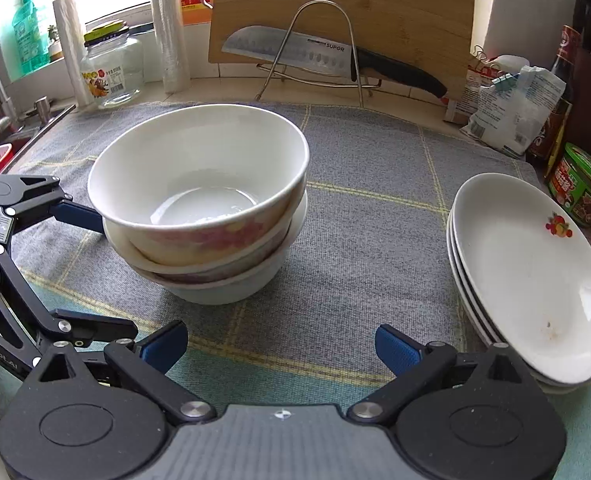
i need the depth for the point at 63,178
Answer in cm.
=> Approximately 26.1 cm
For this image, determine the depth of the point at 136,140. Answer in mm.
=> Approximately 148 mm
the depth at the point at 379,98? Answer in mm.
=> Approximately 404 mm
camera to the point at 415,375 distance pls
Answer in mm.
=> Approximately 72 mm
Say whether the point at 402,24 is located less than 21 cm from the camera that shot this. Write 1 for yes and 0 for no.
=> 0
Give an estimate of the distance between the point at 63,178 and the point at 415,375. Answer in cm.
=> Approximately 38.1 cm
